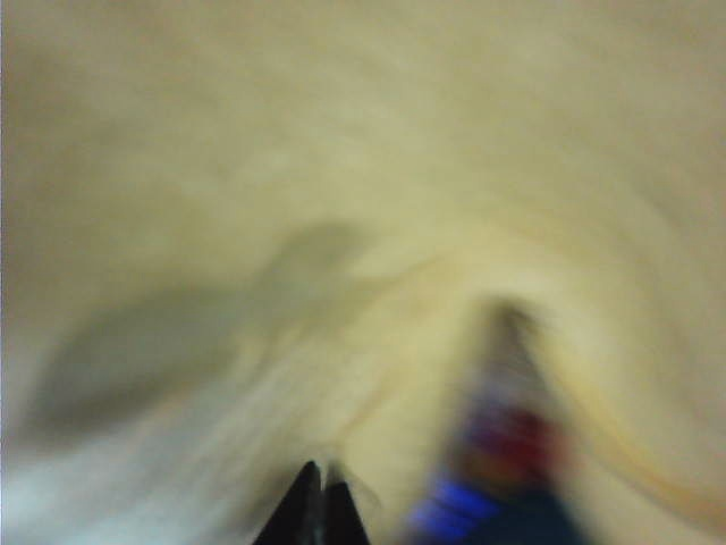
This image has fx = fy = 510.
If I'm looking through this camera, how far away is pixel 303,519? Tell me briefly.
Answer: Relative to the camera, pixel 303,519 sits at a depth of 7.9cm.
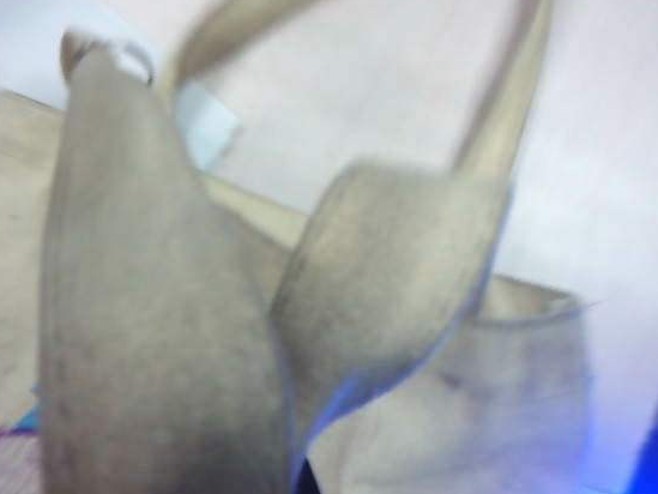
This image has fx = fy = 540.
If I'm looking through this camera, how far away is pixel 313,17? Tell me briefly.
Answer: Relative to the camera, pixel 313,17 sits at a depth of 29.8cm.
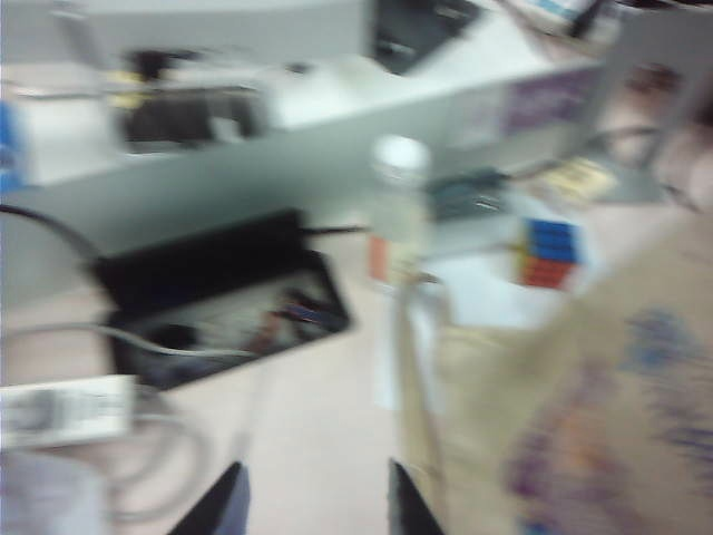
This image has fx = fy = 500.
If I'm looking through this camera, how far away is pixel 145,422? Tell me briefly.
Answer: Relative to the camera, pixel 145,422 sits at a depth of 51.2cm.
